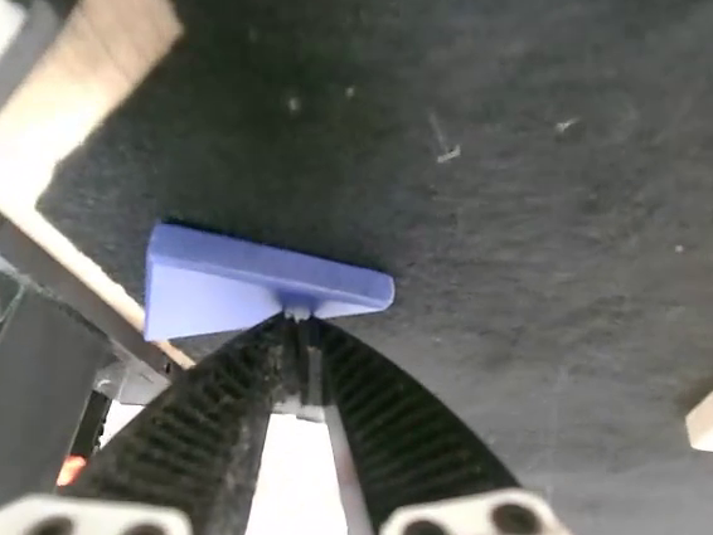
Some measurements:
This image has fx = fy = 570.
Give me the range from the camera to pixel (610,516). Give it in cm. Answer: Looking through the camera, pixel (610,516) is about 28.1 cm away.
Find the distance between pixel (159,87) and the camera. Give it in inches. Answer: From the viewpoint of this photo, pixel (159,87) is 2.9 in away.
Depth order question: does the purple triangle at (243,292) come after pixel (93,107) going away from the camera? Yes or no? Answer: yes
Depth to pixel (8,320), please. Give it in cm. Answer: The distance from the camera to pixel (8,320) is 12.4 cm.
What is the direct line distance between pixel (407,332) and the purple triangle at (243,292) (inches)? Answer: The vector from pixel (407,332) to the purple triangle at (243,292) has a length of 1.6 in.
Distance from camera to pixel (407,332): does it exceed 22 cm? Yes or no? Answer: no
